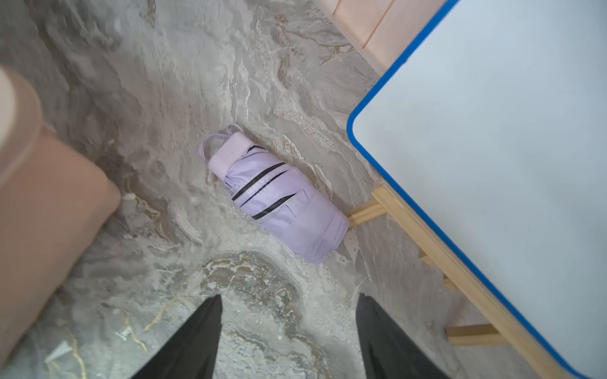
Q1. I'm trying to figure out if the bare wooden easel located at 426,236 or pixel 232,315 is closer to the camera. Which?
A1. I'd say the bare wooden easel located at 426,236.

Q2. Let me know the depth of pixel 248,252.
A2. Estimated at 0.234 m.

Q3. In this picture, how far from the camera is pixel 528,16?
A3. About 0.115 m.

Q4. Give me the range from the camera to pixel 149,200.
A4. Close to 0.228 m.

